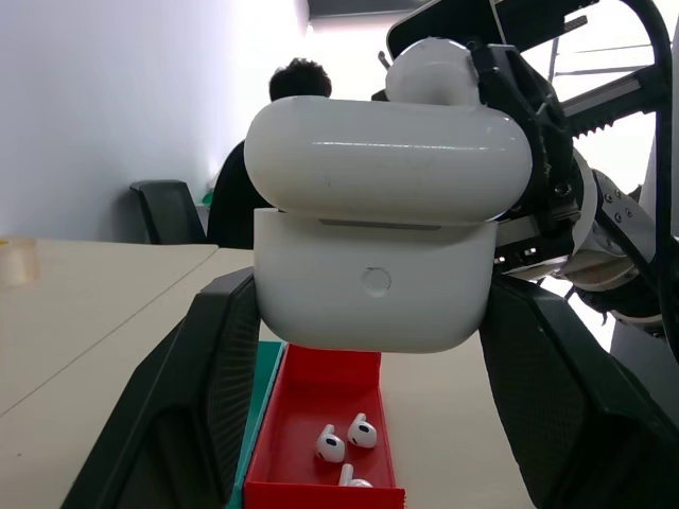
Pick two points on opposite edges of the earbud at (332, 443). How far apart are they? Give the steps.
Real span ≈ 1.6 cm
Opposite edges: (316, 443), (344, 443)
Apparent span = 344 − 316 = 28 px
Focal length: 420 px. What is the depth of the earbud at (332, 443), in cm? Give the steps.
Depth = focal length × real span ÷ apparent span = 420 × 1.6 ÷ 28 = 24.0 cm
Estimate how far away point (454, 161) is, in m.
0.07
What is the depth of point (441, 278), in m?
0.08
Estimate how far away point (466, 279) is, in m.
0.08
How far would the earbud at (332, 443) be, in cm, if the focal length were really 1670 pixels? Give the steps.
Depth = focal length × real span ÷ apparent span = 1670 × 1.6 ÷ 28 = 95.4 cm
